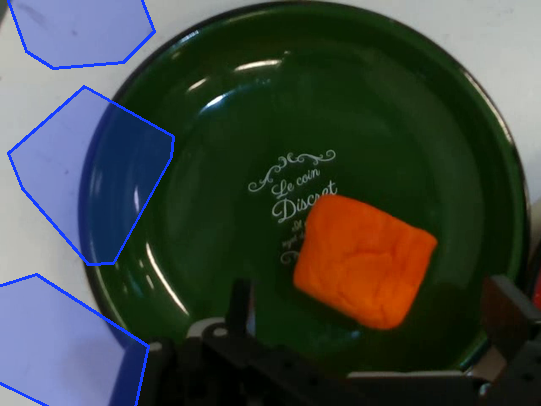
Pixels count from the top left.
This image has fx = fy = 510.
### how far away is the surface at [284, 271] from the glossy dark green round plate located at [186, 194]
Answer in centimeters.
6.9

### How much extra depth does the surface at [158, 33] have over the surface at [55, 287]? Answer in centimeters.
4.4

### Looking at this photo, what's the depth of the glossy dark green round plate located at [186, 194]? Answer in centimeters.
28.5

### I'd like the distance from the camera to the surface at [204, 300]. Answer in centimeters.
27.0

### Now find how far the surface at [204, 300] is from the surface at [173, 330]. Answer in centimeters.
2.2

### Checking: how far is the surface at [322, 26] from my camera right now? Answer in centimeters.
29.5

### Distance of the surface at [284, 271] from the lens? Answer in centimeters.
27.5

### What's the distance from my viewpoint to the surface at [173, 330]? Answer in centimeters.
25.8

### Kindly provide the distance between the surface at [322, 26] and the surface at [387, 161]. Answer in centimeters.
8.6

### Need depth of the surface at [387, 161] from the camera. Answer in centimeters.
29.1

